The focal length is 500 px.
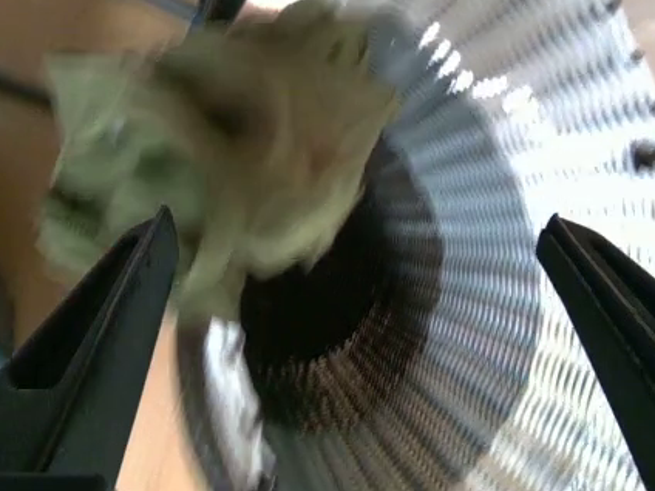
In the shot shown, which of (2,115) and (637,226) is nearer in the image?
(637,226)

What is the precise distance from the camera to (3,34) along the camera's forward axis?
543 millimetres

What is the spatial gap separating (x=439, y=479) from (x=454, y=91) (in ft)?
1.313

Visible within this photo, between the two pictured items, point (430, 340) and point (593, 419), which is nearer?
point (593, 419)

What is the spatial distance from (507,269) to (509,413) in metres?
0.146

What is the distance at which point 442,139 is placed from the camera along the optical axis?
20.34 inches

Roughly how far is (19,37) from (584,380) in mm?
680

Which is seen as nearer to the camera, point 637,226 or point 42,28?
point 637,226

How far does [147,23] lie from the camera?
0.596 meters

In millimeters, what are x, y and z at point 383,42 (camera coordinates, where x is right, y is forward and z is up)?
(51, 454, 184)

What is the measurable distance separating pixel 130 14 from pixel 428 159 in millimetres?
389

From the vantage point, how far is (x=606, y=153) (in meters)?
0.372

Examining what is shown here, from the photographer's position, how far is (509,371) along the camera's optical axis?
20.23 inches

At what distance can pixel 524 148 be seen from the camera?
439mm

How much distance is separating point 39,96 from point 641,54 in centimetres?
59.0

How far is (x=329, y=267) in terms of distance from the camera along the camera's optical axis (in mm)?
665

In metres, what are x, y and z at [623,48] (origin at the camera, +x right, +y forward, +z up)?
(0.191, 0.322, 0.127)

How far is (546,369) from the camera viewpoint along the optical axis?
0.478 meters

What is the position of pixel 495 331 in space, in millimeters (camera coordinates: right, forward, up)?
(180, 536, -92)

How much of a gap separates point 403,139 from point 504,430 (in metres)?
0.324

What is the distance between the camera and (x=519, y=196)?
469 millimetres

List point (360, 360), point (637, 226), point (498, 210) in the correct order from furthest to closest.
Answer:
point (360, 360)
point (498, 210)
point (637, 226)

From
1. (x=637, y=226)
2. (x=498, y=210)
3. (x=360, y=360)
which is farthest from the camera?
(x=360, y=360)
